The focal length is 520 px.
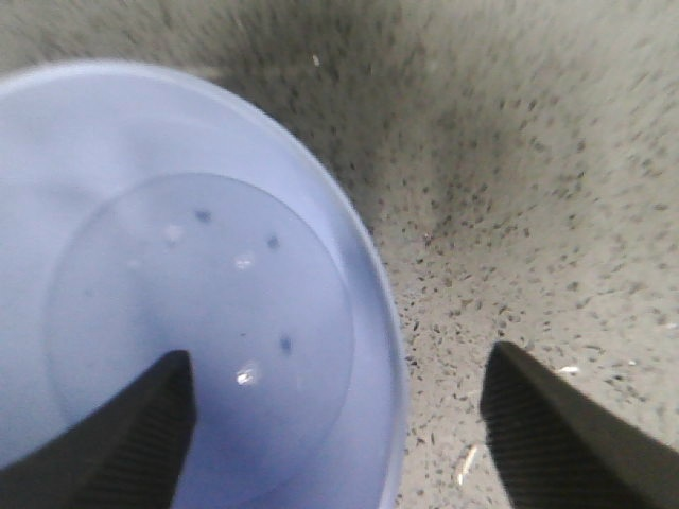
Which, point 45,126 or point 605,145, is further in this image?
point 605,145

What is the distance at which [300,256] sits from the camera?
17.3 centimetres

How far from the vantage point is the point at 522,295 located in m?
0.173

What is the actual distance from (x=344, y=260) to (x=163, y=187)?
7.2cm

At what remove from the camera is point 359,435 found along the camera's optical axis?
14.6 centimetres

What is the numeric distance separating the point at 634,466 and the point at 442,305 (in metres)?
0.108

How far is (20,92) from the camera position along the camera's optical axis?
0.135 m

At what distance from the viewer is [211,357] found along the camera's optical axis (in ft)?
0.593

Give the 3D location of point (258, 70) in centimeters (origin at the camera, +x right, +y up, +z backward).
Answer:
(-3.1, 6.3, -19.0)

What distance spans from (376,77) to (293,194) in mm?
57

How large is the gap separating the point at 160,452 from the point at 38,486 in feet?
0.096

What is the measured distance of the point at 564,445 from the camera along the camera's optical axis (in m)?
0.081

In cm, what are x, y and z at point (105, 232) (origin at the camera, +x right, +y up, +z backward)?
(-8.4, 0.4, -18.5)

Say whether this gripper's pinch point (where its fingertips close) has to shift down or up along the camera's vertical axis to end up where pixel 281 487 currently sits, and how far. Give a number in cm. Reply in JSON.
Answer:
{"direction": "down", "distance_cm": 4.8}

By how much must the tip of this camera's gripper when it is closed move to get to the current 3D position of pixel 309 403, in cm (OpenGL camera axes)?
(-1.2, -2.1, -5.6)

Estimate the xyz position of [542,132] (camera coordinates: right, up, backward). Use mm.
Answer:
(66, 37, -172)

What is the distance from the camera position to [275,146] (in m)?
0.137

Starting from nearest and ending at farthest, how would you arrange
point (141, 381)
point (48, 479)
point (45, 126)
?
point (48, 479), point (141, 381), point (45, 126)

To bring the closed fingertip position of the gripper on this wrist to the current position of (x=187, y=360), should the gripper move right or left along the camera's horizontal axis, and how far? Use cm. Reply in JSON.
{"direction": "left", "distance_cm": 3.3}

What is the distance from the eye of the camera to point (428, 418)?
7.01 inches

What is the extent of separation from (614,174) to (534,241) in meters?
0.033

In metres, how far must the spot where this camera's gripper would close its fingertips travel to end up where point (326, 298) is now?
0.056

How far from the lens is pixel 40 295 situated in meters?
0.183

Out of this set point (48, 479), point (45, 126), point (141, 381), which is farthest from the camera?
point (45, 126)

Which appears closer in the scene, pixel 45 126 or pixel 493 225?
pixel 45 126

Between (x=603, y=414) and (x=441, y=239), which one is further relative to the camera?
(x=441, y=239)

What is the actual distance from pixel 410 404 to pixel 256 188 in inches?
3.56
